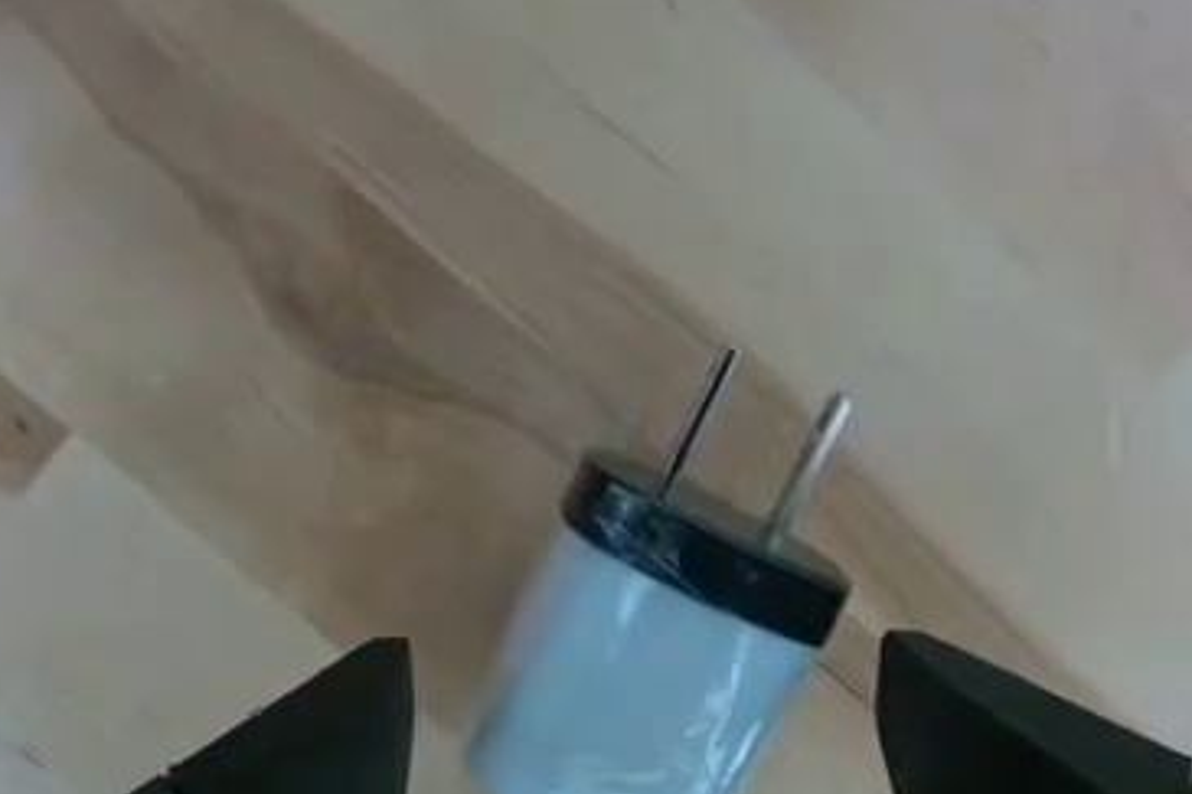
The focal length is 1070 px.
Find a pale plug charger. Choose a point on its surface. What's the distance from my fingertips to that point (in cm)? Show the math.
Where the fingertips would meet: pixel (673, 691), depth ≈ 10.9 cm
Pale plug charger: pixel (654, 684), depth ≈ 10.4 cm
Ahead = object depth − fingertip depth = 10.4 − 10.9 = -0.5 cm
Right of the fingertips ≈ -0.2 cm
Down from the fingertips ≈ -0.1 cm
Straight-line distance = √(ahead² + right² + down²) = √((-0.5)² + (-0.2)² + (-0.1)²) = 0.5 cm
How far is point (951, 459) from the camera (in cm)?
13.8
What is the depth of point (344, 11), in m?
0.130
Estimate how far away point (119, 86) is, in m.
0.131
